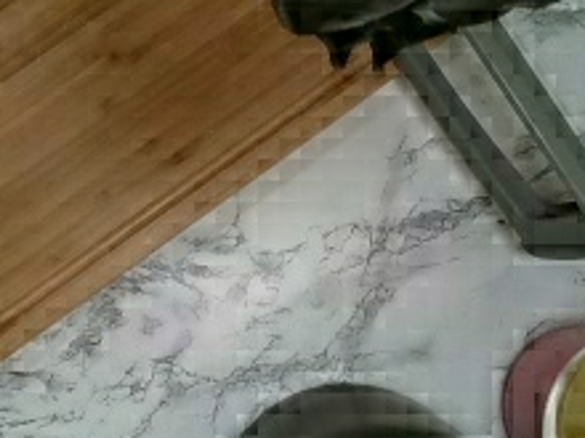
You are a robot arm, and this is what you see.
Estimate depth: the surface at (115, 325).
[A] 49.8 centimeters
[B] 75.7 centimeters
A
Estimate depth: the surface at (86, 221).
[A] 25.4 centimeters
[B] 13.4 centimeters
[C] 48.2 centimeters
C
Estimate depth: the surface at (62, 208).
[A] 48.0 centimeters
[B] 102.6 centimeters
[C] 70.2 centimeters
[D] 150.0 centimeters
A
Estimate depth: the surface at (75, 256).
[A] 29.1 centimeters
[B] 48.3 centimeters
B
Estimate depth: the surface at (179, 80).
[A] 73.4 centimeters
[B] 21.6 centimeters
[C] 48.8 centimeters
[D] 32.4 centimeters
C
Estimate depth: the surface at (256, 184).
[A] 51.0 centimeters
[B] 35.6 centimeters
A
